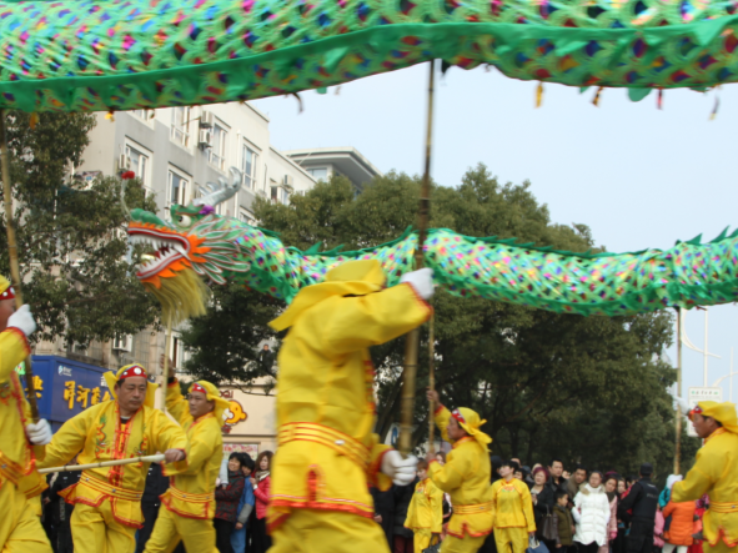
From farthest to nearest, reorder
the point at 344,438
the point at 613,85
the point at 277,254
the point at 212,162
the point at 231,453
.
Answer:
the point at 212,162 > the point at 231,453 > the point at 277,254 > the point at 613,85 > the point at 344,438

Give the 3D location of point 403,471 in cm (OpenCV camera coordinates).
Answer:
(13, 74, 451)

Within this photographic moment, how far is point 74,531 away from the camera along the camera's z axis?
782 cm

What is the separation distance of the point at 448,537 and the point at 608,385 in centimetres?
2014

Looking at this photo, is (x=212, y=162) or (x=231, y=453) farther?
(x=212, y=162)

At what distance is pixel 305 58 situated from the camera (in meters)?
6.04

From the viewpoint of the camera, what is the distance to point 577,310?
9.63m

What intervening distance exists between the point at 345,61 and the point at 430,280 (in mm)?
1869

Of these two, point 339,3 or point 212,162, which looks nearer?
point 339,3

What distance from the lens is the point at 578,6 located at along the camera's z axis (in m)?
5.67

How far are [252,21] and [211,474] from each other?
3706 millimetres

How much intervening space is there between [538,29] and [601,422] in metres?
35.7

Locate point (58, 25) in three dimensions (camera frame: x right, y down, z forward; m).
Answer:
(-1.71, -1.38, 6.64)

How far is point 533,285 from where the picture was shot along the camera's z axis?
934 centimetres

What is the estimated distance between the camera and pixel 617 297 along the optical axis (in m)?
9.30

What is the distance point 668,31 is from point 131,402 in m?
4.38

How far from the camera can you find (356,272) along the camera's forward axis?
15.5ft

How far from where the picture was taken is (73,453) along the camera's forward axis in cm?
785

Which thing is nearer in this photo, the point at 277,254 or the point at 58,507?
the point at 277,254

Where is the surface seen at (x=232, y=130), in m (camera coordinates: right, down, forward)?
(-4.98, -5.32, 44.01)

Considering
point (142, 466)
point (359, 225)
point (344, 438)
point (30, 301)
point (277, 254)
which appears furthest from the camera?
point (359, 225)

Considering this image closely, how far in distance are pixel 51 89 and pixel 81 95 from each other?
0.55 ft

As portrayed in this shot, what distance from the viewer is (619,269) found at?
9278mm
